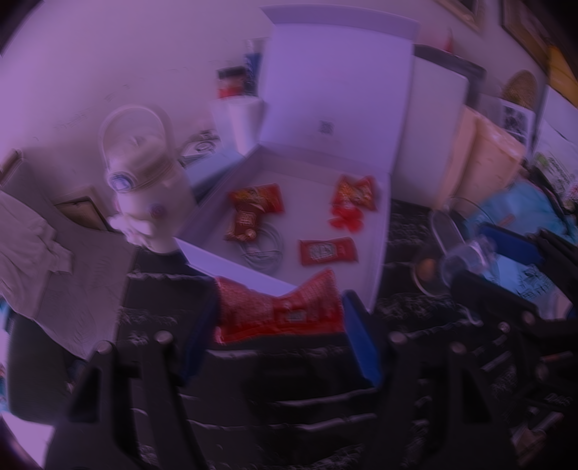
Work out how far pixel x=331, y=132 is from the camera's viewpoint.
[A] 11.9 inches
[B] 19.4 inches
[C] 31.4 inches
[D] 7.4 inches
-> A
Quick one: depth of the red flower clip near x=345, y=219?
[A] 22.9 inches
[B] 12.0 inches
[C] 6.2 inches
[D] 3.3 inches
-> B
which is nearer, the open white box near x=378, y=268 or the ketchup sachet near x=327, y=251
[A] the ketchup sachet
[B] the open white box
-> B
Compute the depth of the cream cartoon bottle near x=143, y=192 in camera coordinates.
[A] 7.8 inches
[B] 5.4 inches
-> A
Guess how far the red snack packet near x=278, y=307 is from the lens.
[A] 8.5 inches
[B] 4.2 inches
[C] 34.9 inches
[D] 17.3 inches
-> B
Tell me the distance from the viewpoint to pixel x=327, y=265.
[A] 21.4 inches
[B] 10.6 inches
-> B
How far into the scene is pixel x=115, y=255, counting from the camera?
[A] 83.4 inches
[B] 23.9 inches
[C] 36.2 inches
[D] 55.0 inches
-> B
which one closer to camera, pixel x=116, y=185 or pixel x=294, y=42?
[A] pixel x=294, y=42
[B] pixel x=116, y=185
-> B
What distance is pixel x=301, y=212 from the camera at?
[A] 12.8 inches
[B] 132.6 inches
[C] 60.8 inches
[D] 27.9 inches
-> A
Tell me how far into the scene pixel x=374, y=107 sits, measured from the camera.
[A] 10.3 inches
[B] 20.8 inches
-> A
